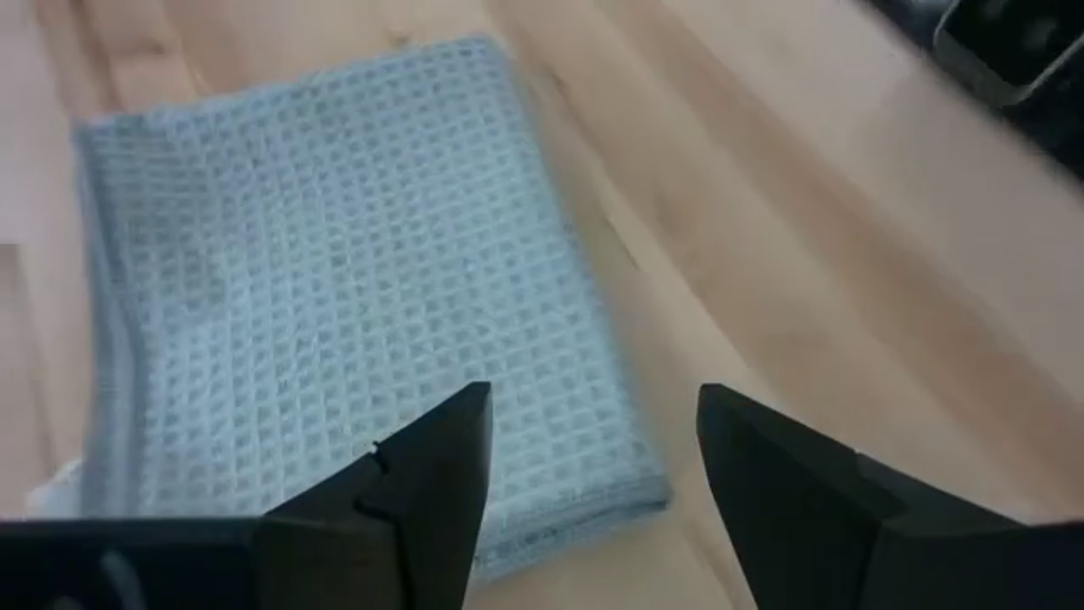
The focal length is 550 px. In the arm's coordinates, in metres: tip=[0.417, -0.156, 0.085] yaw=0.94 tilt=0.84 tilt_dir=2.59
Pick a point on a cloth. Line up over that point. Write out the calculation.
Cloth: pixel (341, 271)
Going straight down, the gripper lands at: (599, 466)
Offset right in the picture ~ -0.089 m
Offset up in the picture ~ 0.069 m
Picture right, in the arm's axes = (cos(yaw), sin(yaw)) = (cos(0.94), sin(0.94)) = (0.590, 0.808)
Picture up, in the arm's axes = (-sin(yaw), cos(yaw)) = (-0.808, 0.590)
Move = offset right * picture right + offset up * picture up = -0.089 * (0.590, 0.808) + 0.069 * (-0.808, 0.590) = (-0.108, -0.031) m
Goal = tip + move = (0.417, -0.156) + (-0.108, -0.031) = (0.309, -0.187) m
Length of the move = sqrt((-0.108)**2 + (-0.031)**2) = 0.112 m
Lined up already (within 0.02 m)? 0.112 >= 0.02, so no
